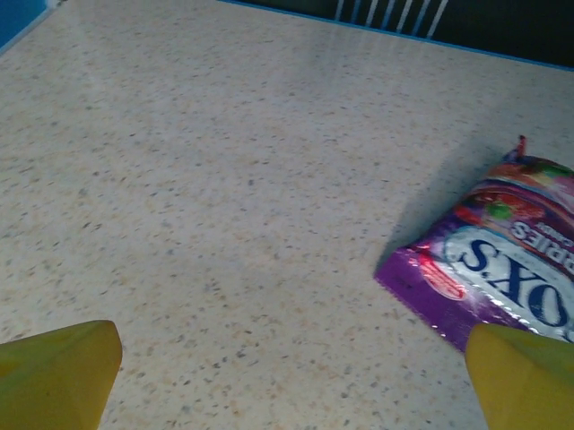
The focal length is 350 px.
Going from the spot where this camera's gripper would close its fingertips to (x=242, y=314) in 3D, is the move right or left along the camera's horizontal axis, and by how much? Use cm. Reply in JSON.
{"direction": "left", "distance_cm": 2.4}

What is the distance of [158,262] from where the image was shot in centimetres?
19.2

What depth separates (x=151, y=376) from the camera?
159mm

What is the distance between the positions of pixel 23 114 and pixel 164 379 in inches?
8.45

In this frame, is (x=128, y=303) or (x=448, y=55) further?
(x=448, y=55)

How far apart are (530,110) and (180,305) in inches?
13.98

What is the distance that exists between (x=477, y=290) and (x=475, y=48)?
34.7 cm

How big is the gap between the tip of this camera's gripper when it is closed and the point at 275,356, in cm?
8.6

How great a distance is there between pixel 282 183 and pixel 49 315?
5.90 inches

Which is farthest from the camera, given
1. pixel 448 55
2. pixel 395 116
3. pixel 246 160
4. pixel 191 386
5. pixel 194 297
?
pixel 448 55

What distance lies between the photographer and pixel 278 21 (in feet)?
1.21

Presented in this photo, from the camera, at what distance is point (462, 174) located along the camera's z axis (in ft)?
0.87

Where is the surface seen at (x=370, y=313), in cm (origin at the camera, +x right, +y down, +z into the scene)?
(4.6, 5.4, 19.1)

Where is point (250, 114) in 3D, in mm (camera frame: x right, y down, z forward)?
(-29, -79, 275)

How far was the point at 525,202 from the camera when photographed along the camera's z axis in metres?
0.20

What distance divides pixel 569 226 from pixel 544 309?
0.181 feet

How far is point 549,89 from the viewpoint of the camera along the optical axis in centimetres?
35.7

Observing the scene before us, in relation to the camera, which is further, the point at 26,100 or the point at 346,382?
the point at 26,100

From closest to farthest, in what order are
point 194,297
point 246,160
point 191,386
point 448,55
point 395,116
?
point 191,386 < point 194,297 < point 246,160 < point 395,116 < point 448,55

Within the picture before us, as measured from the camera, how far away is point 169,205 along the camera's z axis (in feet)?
0.71

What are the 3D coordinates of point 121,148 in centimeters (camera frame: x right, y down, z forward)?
(-11.4, -4.6, 23.8)

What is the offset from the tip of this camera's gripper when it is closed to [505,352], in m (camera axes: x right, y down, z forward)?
(0.047, -0.003, -0.016)

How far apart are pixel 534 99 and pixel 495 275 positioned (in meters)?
0.26

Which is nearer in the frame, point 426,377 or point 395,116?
point 426,377

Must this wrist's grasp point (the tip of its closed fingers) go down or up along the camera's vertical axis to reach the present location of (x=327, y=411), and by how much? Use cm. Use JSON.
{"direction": "down", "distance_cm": 5.7}

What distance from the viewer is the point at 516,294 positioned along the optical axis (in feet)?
0.58

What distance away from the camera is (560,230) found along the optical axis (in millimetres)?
192
